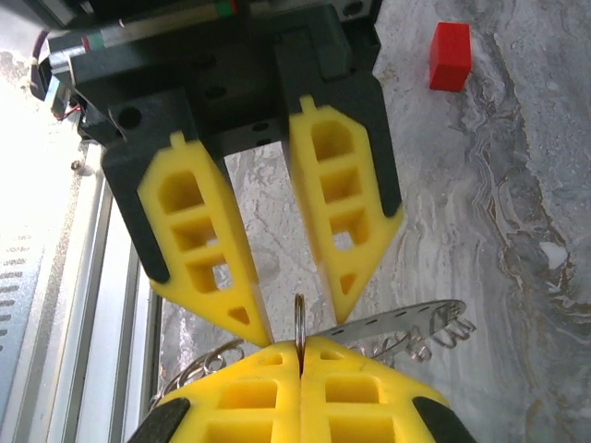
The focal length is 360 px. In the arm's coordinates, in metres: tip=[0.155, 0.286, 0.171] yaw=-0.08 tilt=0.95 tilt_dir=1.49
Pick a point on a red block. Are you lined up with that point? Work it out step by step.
Red block: at (450, 59)
Going straight down, the gripper lands at: (303, 397)
Error right in the image ≈ 0.139 m
Error up in the image ≈ 0.266 m
Image right, in the arm's axes = (cos(yaw), sin(yaw)) = (cos(-0.08), sin(-0.08)) = (0.997, -0.080)
Image up, in the arm's axes = (-sin(yaw), cos(yaw)) = (0.080, 0.997)
Move = error right · image right + error up · image up = 0.139 · (0.997, -0.080) + 0.266 · (0.080, 0.997) = (0.160, 0.254) m
New position = tip + move = (0.155, 0.286) + (0.160, 0.254) = (0.315, 0.540) m
Distance to move = √(0.160² + 0.254²) = 0.300 m
Lined up (within 0.02 m)? 0.300 ≥ 0.02, so no
